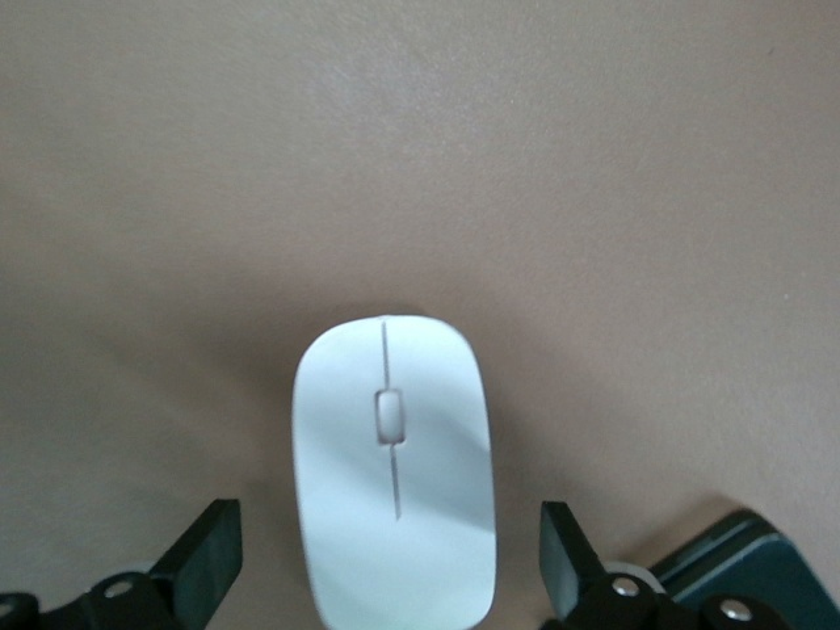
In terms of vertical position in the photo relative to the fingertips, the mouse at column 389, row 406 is further up.
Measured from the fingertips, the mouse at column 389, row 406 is 1.5 in away.
